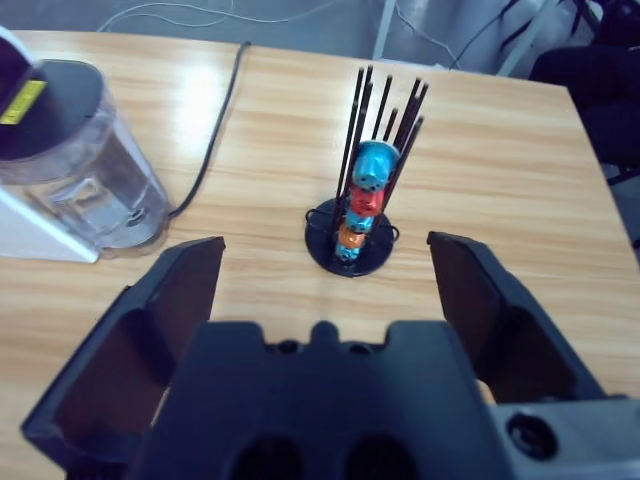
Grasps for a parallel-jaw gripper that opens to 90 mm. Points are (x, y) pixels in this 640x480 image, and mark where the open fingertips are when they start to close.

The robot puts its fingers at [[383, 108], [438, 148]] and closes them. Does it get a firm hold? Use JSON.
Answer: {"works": true}

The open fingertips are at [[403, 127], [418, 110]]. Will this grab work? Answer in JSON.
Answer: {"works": false, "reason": "too_narrow"}

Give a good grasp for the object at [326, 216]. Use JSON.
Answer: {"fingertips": [[350, 97], [424, 153]]}

